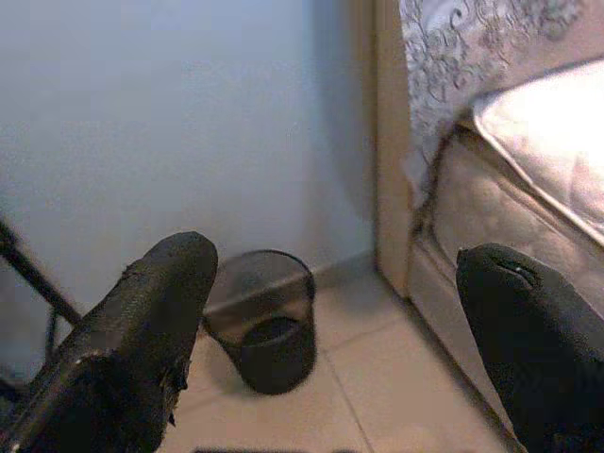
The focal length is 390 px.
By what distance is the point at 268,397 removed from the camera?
866mm

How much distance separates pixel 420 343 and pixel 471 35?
0.649 meters

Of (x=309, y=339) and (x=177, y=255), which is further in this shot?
(x=309, y=339)

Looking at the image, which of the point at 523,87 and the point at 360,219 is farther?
the point at 360,219

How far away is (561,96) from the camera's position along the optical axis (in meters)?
0.561

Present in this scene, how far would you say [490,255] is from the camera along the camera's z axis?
0.289 feet

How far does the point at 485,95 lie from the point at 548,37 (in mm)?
112

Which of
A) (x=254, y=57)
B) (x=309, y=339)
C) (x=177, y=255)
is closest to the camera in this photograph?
(x=177, y=255)

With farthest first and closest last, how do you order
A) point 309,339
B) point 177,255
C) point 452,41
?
point 309,339 → point 452,41 → point 177,255

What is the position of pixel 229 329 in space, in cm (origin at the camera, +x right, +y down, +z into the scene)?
(-18.7, 25.9, 95.7)

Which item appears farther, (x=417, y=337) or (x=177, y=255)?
(x=417, y=337)

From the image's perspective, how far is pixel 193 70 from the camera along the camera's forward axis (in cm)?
62.7

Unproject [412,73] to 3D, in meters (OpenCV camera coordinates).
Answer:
(0.145, -0.204, 0.512)

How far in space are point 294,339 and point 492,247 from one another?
732 millimetres

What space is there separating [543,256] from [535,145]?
152 millimetres

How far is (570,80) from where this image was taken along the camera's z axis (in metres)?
0.581

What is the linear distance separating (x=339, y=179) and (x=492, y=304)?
30.95 inches

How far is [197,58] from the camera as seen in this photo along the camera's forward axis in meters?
0.617

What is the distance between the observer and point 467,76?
531 millimetres

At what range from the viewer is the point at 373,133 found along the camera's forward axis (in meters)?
0.822

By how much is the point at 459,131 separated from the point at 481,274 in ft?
1.979

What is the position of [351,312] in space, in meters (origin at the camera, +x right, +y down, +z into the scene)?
(0.116, 0.217, 0.958)

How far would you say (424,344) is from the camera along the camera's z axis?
882 millimetres
